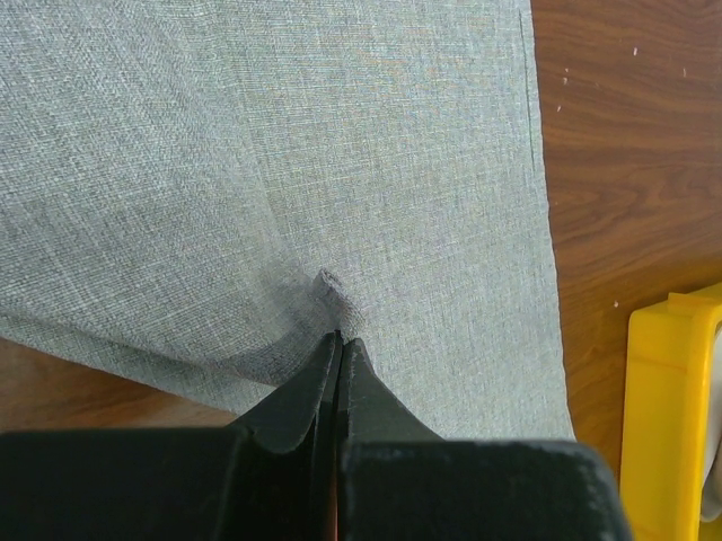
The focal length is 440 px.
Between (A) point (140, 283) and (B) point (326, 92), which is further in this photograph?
(B) point (326, 92)

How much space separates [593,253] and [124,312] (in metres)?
0.31

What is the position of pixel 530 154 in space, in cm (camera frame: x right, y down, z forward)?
(10.1, -7.4, 27.2)

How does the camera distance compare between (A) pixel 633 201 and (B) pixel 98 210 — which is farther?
(A) pixel 633 201

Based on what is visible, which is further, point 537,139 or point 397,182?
point 537,139

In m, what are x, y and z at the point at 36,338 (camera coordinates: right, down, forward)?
(-0.107, 0.021, 0.140)

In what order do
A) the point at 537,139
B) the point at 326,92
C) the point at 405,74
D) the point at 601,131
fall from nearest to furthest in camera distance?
1. the point at 326,92
2. the point at 405,74
3. the point at 537,139
4. the point at 601,131

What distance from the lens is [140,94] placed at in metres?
0.15

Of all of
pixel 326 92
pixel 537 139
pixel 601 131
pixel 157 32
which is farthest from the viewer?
pixel 601 131

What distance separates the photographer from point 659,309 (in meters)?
0.35

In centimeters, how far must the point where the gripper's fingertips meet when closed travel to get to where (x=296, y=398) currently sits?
5.7

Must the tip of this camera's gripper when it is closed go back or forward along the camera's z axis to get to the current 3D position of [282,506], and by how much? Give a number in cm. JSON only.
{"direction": "back", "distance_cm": 9.6}

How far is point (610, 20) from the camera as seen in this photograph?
309 mm

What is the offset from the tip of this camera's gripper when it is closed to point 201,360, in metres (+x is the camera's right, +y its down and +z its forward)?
(-0.052, 0.006, 0.009)

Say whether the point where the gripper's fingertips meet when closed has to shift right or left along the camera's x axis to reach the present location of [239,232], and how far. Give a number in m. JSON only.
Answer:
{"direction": "left", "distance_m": 0.041}

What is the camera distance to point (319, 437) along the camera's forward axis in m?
0.07

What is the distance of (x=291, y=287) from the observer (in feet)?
0.58

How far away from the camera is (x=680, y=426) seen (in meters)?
0.33

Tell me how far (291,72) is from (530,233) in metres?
0.18

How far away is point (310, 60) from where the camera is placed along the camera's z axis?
0.18 metres

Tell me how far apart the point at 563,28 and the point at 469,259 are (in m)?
0.17

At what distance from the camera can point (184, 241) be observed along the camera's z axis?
156 mm

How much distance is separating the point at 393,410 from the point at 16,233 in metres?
0.12

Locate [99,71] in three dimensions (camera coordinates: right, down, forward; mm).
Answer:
(-86, -65, 139)

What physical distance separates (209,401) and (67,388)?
4.8 cm

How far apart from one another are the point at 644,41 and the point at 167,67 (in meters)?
0.36

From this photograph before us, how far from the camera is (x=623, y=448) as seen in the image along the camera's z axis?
1.231 feet
